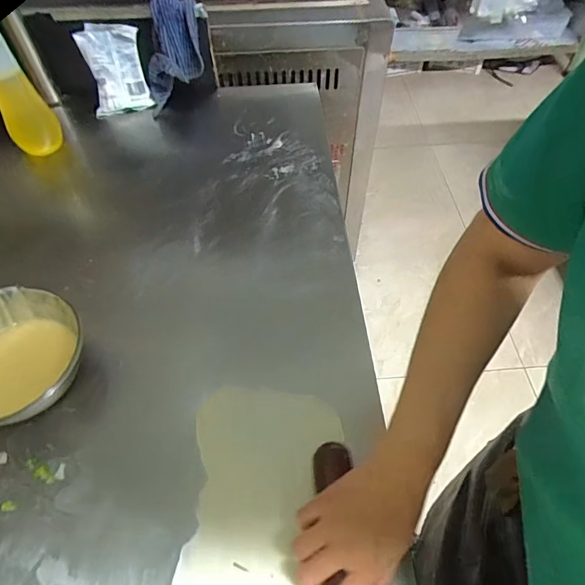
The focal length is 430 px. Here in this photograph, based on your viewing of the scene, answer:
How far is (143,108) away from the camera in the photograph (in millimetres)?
830

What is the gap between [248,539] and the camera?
0.42m

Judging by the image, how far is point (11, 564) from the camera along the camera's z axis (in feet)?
1.34

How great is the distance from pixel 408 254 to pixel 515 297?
140.6cm

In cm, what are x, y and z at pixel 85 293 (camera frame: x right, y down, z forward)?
(-27.9, 0.1, 58.1)

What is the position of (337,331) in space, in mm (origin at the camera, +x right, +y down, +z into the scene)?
(58, 51, 560)

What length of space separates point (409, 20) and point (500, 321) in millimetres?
2259

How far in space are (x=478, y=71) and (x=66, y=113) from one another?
7.463 ft

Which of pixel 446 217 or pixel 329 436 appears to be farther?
pixel 446 217

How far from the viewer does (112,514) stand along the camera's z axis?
42.9cm

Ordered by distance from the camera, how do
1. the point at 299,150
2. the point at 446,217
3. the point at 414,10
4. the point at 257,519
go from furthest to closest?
the point at 414,10 > the point at 446,217 > the point at 299,150 > the point at 257,519

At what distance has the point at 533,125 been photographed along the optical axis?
0.26 m

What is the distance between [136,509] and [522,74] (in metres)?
2.77

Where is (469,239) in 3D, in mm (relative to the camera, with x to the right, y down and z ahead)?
(150, -45, 365)

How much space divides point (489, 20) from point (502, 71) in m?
0.36

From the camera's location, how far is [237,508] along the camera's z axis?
0.44 meters

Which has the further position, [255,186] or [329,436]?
[255,186]

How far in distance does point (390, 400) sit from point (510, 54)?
79.87 inches

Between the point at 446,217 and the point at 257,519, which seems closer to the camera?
the point at 257,519

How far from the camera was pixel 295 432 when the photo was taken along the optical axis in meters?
0.47

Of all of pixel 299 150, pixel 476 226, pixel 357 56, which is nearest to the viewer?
pixel 476 226

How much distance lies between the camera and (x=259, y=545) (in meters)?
0.42

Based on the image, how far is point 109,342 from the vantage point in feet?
1.77
